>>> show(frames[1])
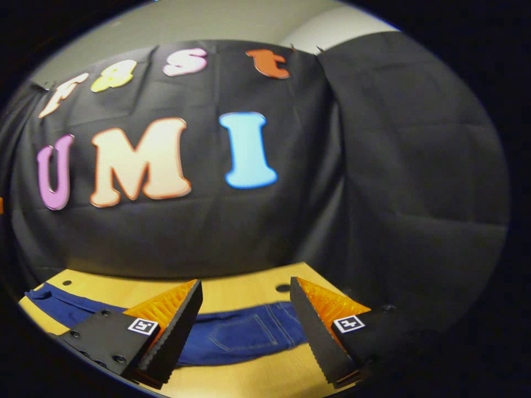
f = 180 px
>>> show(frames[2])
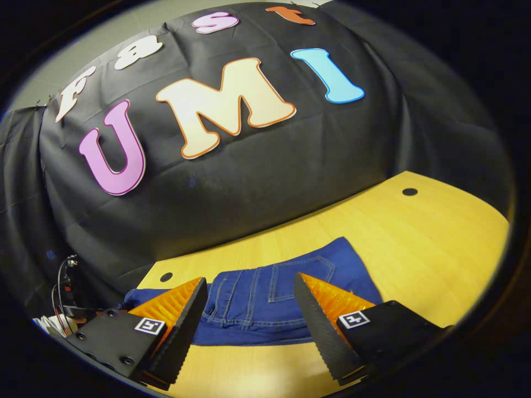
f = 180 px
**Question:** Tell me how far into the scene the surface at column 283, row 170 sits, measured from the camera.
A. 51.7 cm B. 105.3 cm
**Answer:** A

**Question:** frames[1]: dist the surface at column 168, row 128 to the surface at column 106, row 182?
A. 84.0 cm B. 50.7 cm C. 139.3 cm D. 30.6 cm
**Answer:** D

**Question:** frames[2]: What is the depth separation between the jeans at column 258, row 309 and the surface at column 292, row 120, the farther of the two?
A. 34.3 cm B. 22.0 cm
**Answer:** B

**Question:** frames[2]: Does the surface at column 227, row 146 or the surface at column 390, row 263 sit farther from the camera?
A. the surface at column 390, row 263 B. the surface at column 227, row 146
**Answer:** B

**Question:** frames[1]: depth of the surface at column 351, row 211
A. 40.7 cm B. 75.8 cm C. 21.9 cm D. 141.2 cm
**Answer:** B

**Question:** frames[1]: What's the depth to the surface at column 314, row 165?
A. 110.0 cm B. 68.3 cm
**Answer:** B

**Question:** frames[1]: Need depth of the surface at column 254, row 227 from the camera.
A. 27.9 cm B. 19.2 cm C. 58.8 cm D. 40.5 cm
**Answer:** C

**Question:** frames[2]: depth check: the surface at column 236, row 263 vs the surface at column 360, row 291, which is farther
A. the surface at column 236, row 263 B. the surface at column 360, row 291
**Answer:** A

